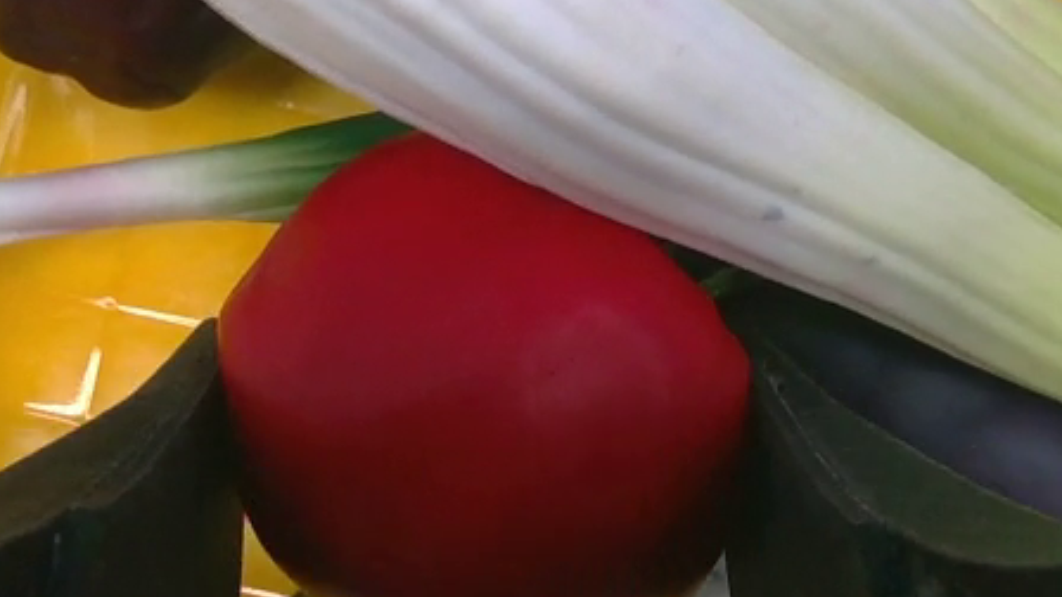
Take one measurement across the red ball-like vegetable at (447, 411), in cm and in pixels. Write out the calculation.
Real size: about 6.7 cm
Endpoints: (224, 310), (721, 536)
Size in pixels = sqrt((721 - 224)^2 + (536 - 310)^2) = 546 px
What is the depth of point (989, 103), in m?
0.111
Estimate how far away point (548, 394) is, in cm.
10.1
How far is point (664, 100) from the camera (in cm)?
9.7
